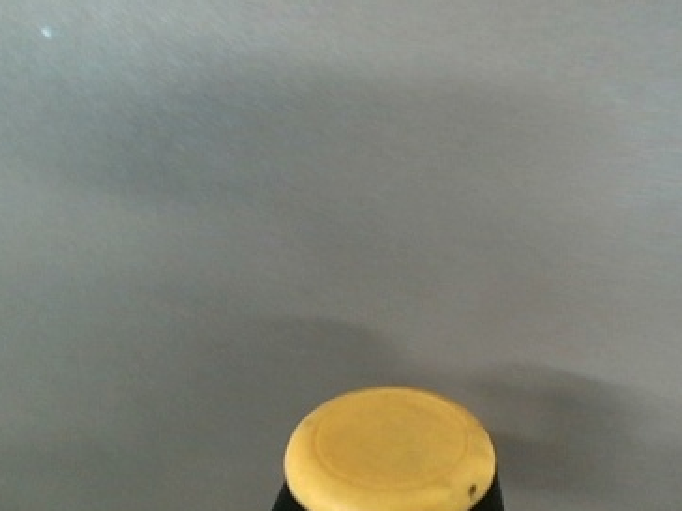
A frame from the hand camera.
dist the button near <390, 459> to the surface at <360, 317>:
2.6 inches.
measured depth of the button near <390, 459>:
5.3 inches.
camera range to the surface at <360, 317>:
7.7 inches.
